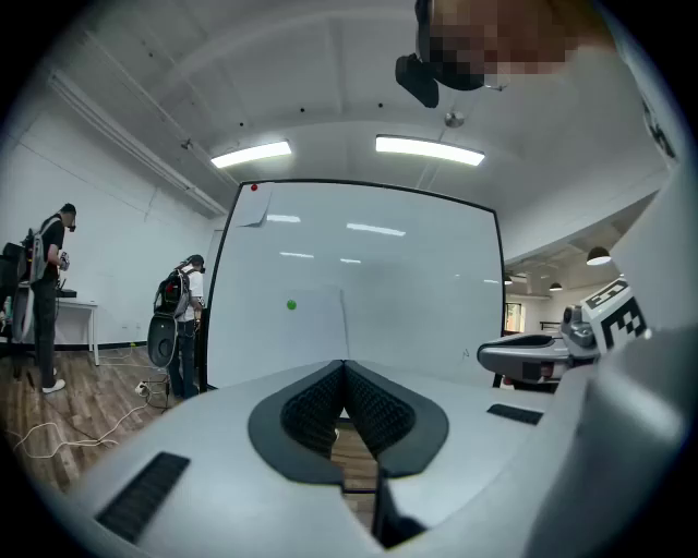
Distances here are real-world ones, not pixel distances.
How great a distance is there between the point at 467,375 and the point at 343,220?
0.723m

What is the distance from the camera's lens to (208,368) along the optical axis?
1.546 ft

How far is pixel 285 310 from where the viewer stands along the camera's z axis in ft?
1.673

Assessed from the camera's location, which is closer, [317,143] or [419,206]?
[419,206]

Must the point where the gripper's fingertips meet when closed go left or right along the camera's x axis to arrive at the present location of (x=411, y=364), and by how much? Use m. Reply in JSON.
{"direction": "right", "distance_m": 0.199}

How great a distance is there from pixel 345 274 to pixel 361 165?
2436mm

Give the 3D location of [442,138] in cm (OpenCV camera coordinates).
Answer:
(104.8, -156.6, 135.4)

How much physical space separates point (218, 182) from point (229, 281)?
2.932 meters

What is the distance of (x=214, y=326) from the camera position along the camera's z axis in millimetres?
497

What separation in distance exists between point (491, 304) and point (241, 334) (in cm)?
92.7

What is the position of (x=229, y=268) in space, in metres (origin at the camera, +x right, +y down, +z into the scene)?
(-0.437, -0.038, 0.530)

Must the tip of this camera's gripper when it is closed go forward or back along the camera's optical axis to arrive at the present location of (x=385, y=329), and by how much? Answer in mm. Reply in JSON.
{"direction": "forward", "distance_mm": 392}

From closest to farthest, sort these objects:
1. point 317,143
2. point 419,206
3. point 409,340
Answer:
1. point 409,340
2. point 419,206
3. point 317,143

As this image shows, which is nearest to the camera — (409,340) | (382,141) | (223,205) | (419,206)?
(409,340)

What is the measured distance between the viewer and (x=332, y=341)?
0.494 m

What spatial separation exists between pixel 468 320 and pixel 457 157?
1.839m

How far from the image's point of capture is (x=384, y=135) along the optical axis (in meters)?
1.294

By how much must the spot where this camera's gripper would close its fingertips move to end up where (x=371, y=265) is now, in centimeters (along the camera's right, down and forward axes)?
(6.8, -9.8, 42.3)

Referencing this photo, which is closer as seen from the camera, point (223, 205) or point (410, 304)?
point (410, 304)

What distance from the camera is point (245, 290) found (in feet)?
1.703

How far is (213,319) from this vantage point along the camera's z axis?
1.642 ft

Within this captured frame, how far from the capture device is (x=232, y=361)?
0.479 metres

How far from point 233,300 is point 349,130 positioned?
229.7 cm

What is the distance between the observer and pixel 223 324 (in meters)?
0.499

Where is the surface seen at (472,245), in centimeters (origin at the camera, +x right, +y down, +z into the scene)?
(48.9, -13.0, 55.0)

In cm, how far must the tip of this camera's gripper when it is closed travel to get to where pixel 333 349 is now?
41.9

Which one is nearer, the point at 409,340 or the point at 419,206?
the point at 409,340
